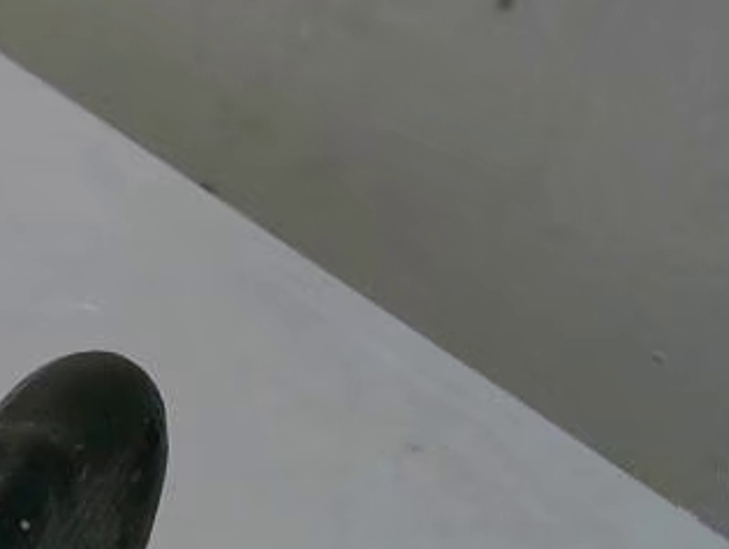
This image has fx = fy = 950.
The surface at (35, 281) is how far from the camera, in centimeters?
31.9 centimeters
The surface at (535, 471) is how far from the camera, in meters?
0.288 meters
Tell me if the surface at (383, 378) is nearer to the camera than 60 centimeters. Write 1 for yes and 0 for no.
1
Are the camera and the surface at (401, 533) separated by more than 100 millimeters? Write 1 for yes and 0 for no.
1
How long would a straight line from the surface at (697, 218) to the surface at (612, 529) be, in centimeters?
17.4 centimeters
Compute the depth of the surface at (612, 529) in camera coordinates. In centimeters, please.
26.9 centimeters
